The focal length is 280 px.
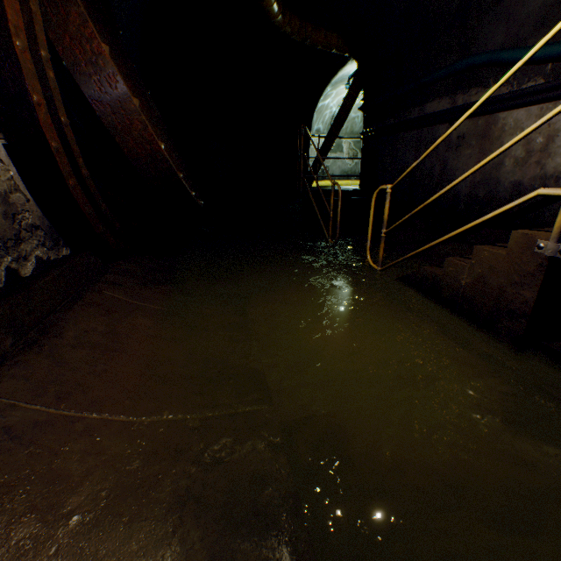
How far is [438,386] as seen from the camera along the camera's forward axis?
75.4 inches

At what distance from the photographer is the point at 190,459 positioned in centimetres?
127

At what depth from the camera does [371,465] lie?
1400 mm

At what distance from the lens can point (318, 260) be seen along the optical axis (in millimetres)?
4621

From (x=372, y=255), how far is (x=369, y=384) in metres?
2.76

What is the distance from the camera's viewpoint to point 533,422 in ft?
5.37

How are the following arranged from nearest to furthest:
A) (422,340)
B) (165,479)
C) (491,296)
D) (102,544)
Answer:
(102,544) → (165,479) → (491,296) → (422,340)

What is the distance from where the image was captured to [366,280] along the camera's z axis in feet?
12.1

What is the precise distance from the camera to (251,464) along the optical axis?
1274 millimetres

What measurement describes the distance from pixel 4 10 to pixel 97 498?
241 cm

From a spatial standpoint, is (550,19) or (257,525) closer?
(257,525)

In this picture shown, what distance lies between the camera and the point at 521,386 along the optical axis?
1.86 meters

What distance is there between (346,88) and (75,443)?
1506 centimetres

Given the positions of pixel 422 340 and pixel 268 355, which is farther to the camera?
pixel 422 340

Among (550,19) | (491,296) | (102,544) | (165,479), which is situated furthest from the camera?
(550,19)

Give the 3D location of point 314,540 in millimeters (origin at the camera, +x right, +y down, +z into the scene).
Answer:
(135, 1037, 1119)

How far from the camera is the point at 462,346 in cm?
230

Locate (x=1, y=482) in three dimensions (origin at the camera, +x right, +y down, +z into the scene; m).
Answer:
(-0.99, 0.71, 0.99)

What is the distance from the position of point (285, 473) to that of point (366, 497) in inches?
15.3

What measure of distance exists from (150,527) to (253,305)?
2.18 m

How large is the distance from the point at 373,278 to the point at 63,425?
320 cm

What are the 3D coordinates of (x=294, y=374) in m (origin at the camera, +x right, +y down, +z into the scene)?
(0.10, 0.68, 2.03)

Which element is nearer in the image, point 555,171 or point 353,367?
point 353,367
